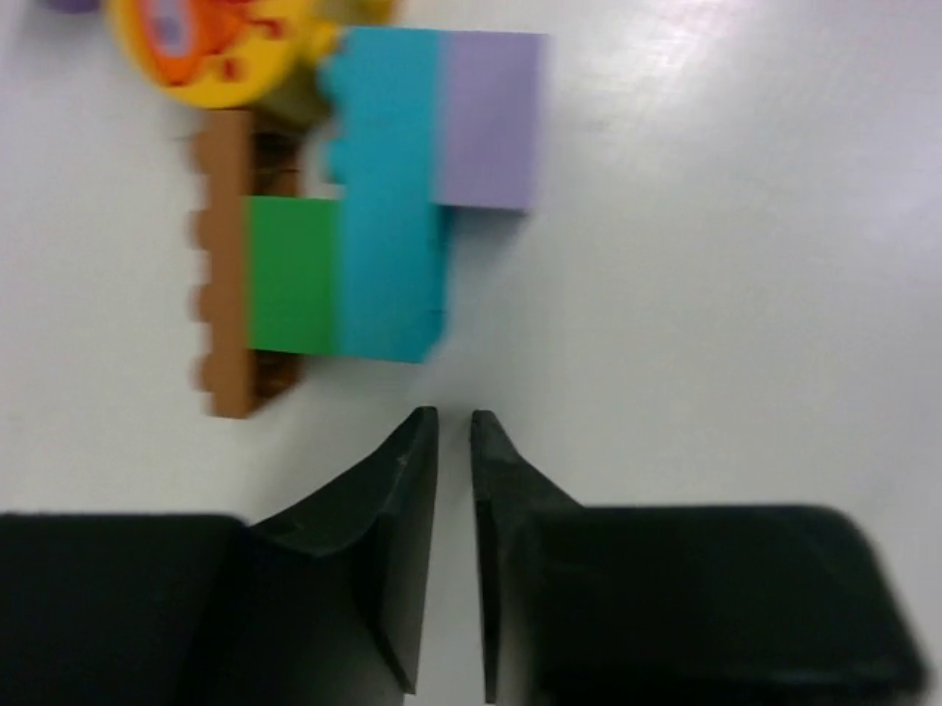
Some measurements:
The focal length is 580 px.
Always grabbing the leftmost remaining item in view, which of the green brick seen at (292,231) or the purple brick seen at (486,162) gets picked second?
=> The purple brick
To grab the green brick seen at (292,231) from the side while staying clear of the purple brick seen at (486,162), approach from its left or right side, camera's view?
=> Left
